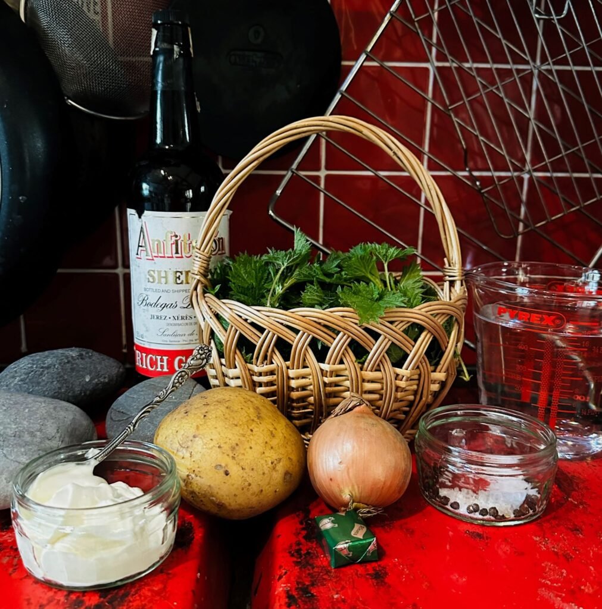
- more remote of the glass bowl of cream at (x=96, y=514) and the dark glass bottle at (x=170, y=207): The dark glass bottle
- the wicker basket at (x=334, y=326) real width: 21 cm
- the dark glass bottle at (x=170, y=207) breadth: 7 cm
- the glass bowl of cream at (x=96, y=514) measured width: 9 cm
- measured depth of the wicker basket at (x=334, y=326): 53 cm
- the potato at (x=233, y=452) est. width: 8 cm
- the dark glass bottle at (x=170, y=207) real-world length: 27 cm
